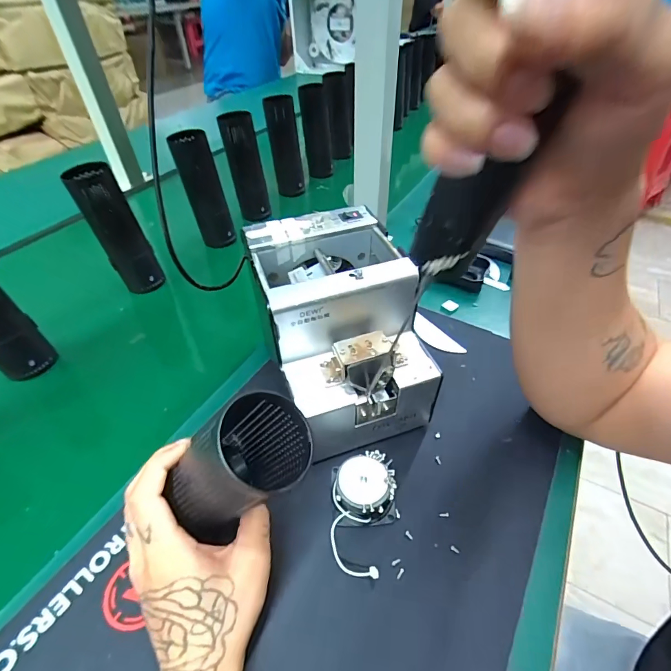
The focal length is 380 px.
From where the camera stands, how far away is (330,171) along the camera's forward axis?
2.814ft

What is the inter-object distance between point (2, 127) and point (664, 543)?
2.640m

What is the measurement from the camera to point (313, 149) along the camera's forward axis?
0.834 m

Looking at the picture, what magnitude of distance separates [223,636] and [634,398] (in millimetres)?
316

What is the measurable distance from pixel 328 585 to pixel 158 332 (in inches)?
18.02

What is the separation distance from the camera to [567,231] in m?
0.194

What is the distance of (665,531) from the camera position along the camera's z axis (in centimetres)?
103.3

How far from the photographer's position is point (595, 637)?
359 mm

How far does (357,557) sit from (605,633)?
275 millimetres

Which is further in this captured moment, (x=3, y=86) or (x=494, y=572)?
(x=3, y=86)

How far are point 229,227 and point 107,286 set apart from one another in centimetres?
20.6

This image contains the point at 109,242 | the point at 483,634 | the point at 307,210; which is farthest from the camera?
the point at 307,210

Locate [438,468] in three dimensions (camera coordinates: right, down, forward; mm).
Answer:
(92, 119, 341)

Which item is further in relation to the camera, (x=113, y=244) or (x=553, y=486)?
(x=113, y=244)

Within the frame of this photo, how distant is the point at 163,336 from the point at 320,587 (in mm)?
454

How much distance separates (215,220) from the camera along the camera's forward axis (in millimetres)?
613

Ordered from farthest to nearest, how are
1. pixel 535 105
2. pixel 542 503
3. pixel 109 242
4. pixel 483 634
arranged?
pixel 109 242 → pixel 542 503 → pixel 483 634 → pixel 535 105

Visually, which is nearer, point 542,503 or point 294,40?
point 542,503

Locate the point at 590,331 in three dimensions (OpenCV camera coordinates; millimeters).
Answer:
(165, -2, 247)

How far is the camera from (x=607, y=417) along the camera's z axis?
0.297 m

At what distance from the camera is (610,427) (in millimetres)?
301

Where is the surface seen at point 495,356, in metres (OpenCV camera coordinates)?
(0.185, 0.024, 0.441)

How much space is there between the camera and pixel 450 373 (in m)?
0.419
